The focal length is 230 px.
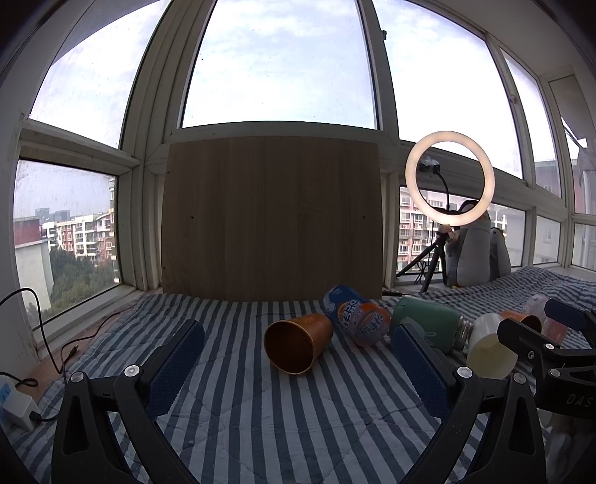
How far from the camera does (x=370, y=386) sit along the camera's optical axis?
9.10 inches

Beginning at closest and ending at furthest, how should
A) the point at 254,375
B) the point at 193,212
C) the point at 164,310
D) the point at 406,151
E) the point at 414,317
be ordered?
the point at 254,375 → the point at 414,317 → the point at 164,310 → the point at 193,212 → the point at 406,151

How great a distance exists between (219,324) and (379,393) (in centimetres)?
28.7

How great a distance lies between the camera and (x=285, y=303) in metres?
0.48

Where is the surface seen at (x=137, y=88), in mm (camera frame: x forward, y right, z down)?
(424, -492, -505)

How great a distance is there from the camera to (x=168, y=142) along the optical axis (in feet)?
1.68

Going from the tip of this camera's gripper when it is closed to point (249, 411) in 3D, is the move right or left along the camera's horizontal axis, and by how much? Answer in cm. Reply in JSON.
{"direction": "left", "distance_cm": 5.0}

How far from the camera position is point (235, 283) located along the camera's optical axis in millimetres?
517

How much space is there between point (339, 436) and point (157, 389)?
0.18 metres

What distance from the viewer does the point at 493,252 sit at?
61.1cm

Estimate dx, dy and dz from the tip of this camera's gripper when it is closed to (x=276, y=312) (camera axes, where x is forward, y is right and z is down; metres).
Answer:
(0.311, -0.044, 0.082)

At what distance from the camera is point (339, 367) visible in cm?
27.6

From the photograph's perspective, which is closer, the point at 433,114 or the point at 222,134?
the point at 222,134

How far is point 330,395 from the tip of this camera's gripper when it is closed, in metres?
0.16

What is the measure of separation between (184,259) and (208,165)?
238mm

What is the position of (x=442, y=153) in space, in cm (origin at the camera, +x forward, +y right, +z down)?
(58.0, 45.9, -32.1)

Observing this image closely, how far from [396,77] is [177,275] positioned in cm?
91.3

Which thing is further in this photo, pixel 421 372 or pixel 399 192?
pixel 399 192

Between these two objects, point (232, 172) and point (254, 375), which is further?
point (232, 172)

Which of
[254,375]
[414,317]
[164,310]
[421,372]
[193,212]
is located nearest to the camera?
[421,372]

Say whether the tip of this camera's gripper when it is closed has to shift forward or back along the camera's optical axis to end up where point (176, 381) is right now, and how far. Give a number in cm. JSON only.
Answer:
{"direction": "back", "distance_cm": 5.8}

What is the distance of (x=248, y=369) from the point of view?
0.27 meters

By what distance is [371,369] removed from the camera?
0.871 feet

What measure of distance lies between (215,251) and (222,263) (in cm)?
3.3

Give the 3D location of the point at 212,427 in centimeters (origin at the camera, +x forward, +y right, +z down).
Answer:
(16.0, -8.3, 16.6)

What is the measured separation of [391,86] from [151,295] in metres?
0.91

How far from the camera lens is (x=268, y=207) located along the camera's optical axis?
51.7cm
